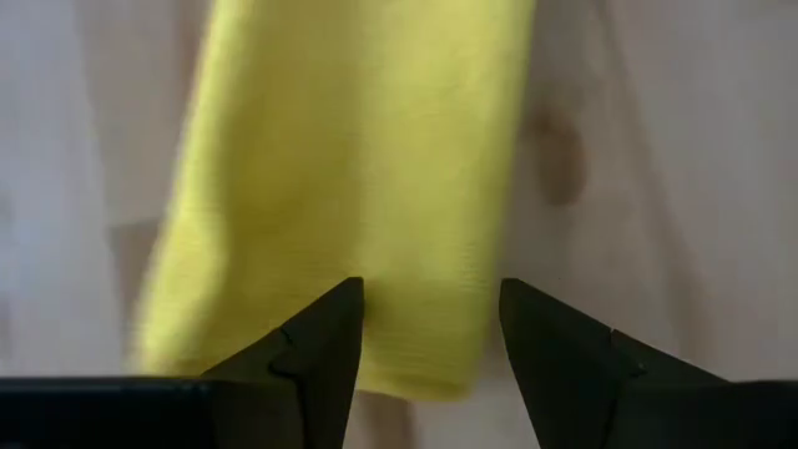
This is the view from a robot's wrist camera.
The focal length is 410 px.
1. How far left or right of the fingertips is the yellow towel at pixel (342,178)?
About 2.8 centimeters left, I think.
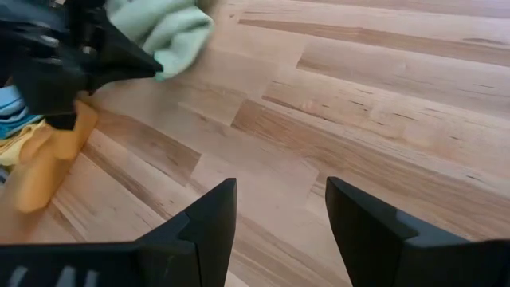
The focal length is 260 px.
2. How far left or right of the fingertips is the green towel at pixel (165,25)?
About 13.2 centimeters left, I think.
